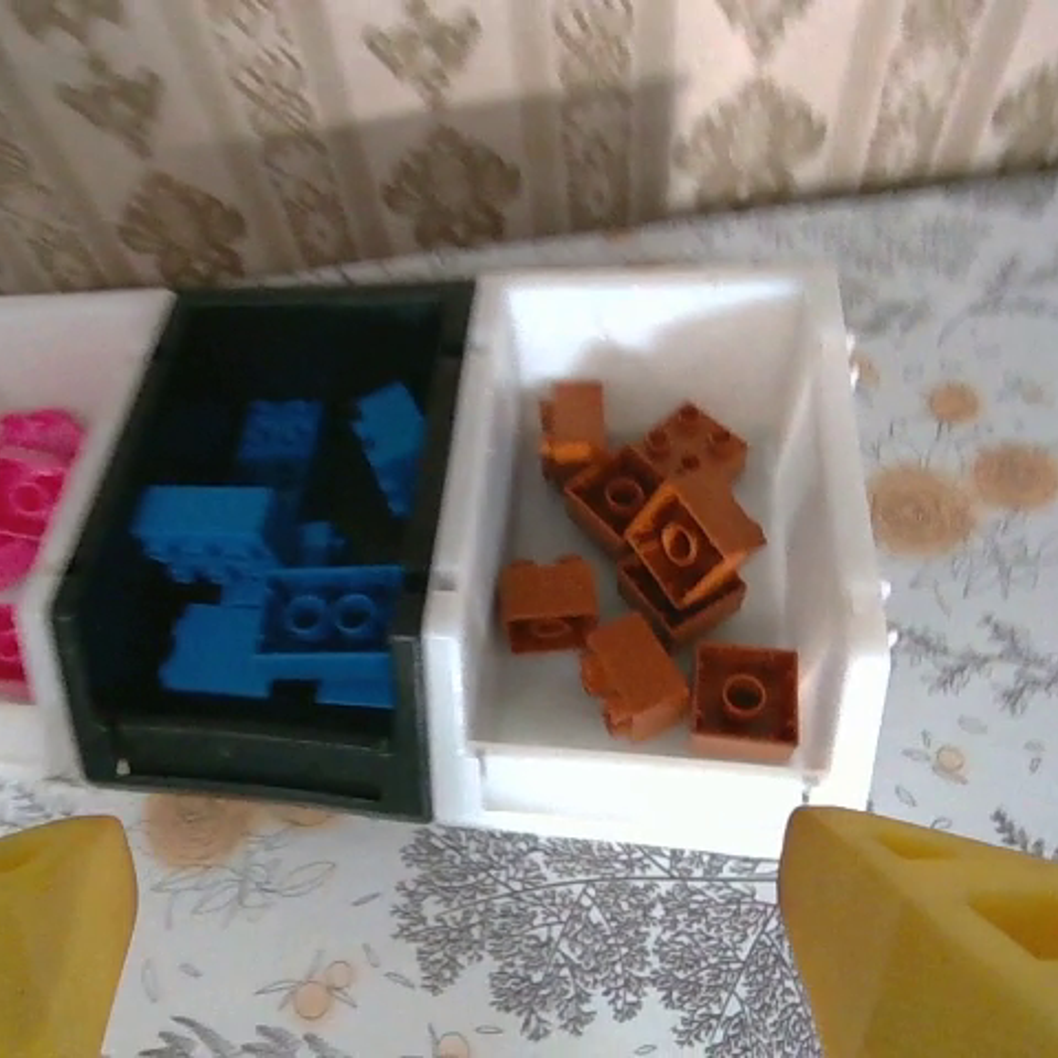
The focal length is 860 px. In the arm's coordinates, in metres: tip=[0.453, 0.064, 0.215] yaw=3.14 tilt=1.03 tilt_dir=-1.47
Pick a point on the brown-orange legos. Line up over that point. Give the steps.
Brown-orange legos: at (662, 549)
Spot straight below the gripper: (570, 1007)
Offset right in the picture ≈ 0.045 m
Offset up in the picture ≈ 0.132 m
Picture right, in the arm's axes = (cos(yaw), sin(yaw)) = (cos(3.14), sin(3.14)) = (-1.000, 0.002)
Picture up, in the arm's axes = (-sin(yaw), cos(yaw)) = (-0.002, -1.000)
Move = offset right × picture right + offset up × picture up = 0.045 × (-1.000, 0.002) + 0.132 × (-0.002, -1.000) = (-0.045, -0.132) m
New position = tip + move = (0.453, 0.064) + (-0.045, -0.132) = (0.408, -0.068) m
Distance to move = √((-0.045)² + (-0.132)²) = 0.139 m
Lined up before moving (within 0.02 m)? 0.139 ≥ 0.02, so no
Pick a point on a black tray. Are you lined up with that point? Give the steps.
Black tray: at (265, 770)
Spot straight below the gripper: (570, 1007)
Offset right in the picture ≈ -0.088 m
Offset up in the picture ≈ 0.066 m
Picture right, in the arm's axes = (cos(yaw), sin(yaw)) = (cos(3.14), sin(3.14)) = (-1.000, 0.002)
Picture up, in the arm's axes = (-sin(yaw), cos(yaw)) = (-0.002, -1.000)
Move = offset right × picture right + offset up × picture up = -0.088 × (-1.000, 0.002) + 0.066 × (-0.002, -1.000) = (0.088, -0.066) m
New position = tip + move = (0.453, 0.064) + (0.088, -0.066) = (0.541, -0.002) m
Distance to move = √(0.088² + (-0.066)²) = 0.110 m
Lined up (within 0.02 m)? 0.110 ≥ 0.02, so no
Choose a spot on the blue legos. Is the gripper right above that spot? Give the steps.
Blue legos: at (276, 596)
Spot straight below the gripper: (570, 1007)
Offset right in the picture ≈ -0.082 m
Offset up in the picture ≈ 0.117 m
Picture right, in the arm's axes = (cos(yaw), sin(yaw)) = (cos(3.14), sin(3.14)) = (-1.000, 0.002)
Picture up, in the arm's axes = (-sin(yaw), cos(yaw)) = (-0.002, -1.000)
Move = offset right × picture right + offset up × picture up = -0.082 × (-1.000, 0.002) + 0.117 × (-0.002, -1.000) = (0.082, -0.117) m
New position = tip + move = (0.453, 0.064) + (0.082, -0.117) = (0.535, -0.053) m
Distance to move = √(0.082² + (-0.117)²) = 0.143 m
Lined up (within 0.02 m)? 0.143 ≥ 0.02, so no
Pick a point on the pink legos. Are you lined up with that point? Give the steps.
Pink legos: at (7, 530)
Spot straight below the gripper: (570, 1007)
Offset right in the picture ≈ -0.205 m
Offset up in the picture ≈ 0.170 m
Picture right, in the arm's axes = (cos(yaw), sin(yaw)) = (cos(3.14), sin(3.14)) = (-1.000, 0.002)
Picture up, in the arm's axes = (-sin(yaw), cos(yaw)) = (-0.002, -1.000)
Move = offset right × picture right + offset up × picture up = -0.205 × (-1.000, 0.002) + 0.170 × (-0.002, -1.000) = (0.205, -0.170) m
New position = tip + move = (0.453, 0.064) + (0.205, -0.170) = (0.658, -0.106) m
Distance to move = √(0.205² + (-0.170)²) = 0.266 m
Lined up (within 0.02 m)? 0.266 ≥ 0.02, so no
